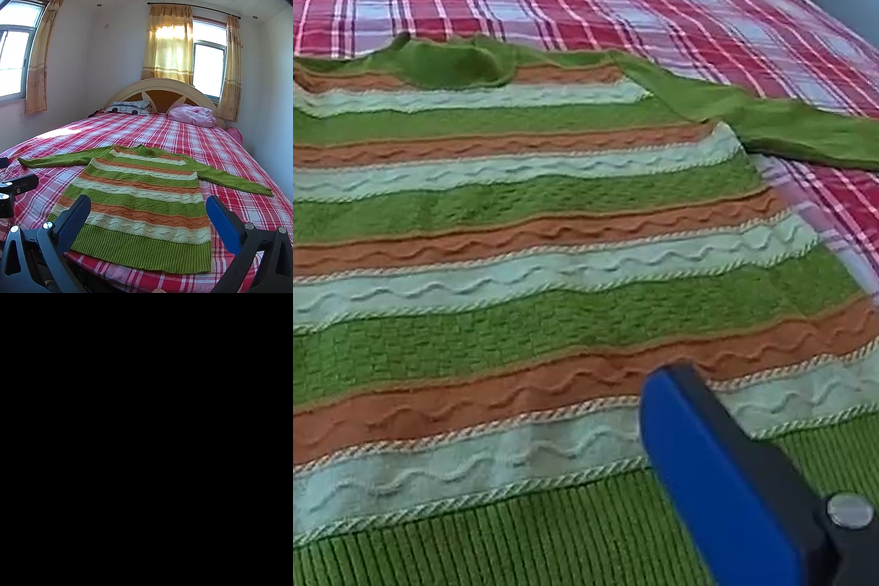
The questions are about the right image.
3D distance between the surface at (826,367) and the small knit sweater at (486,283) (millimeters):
215
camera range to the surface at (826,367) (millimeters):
395
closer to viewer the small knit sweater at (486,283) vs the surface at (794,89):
small knit sweater at (486,283)
